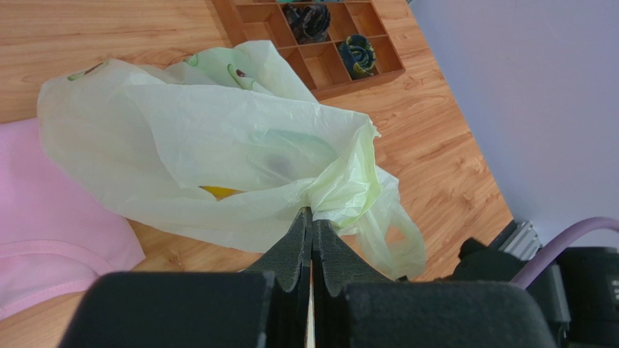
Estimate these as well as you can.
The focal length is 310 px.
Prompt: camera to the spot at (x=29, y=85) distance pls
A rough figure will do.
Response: 368 mm

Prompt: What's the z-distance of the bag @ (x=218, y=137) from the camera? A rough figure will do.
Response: 173 mm

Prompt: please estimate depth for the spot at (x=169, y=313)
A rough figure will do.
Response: 31 mm

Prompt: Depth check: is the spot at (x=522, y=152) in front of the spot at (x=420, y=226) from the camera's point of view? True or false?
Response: false

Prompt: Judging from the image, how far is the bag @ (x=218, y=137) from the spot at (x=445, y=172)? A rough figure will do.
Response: 664 mm

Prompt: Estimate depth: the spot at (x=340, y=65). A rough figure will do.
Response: 588 mm

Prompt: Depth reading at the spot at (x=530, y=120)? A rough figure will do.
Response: 772 mm

